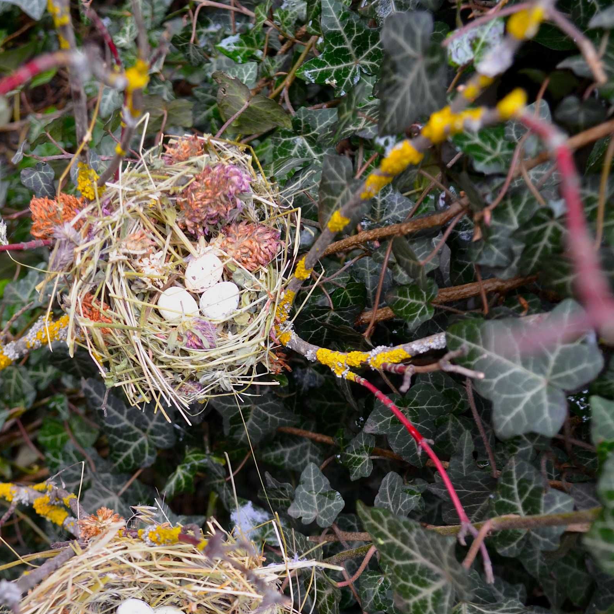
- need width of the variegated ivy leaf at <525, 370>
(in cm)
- Roughly 5.9 cm.
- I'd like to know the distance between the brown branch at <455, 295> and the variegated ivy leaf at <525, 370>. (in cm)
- Roughly 8.1 cm.
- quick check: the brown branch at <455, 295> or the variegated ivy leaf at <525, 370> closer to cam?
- The variegated ivy leaf.
